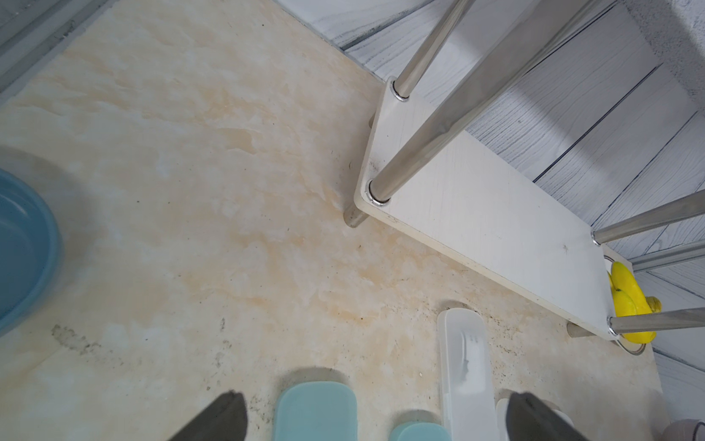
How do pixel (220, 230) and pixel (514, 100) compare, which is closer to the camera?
Pixel (220, 230), by the look of it.
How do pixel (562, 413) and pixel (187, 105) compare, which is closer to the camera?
Pixel (187, 105), by the look of it.
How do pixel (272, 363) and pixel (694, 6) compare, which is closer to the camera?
Pixel (272, 363), by the look of it.
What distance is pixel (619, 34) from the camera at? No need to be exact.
It's about 38 cm away.
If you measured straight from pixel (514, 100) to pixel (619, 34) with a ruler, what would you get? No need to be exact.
Approximately 14 cm.
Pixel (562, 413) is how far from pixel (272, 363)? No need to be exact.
Looks like 44 cm.
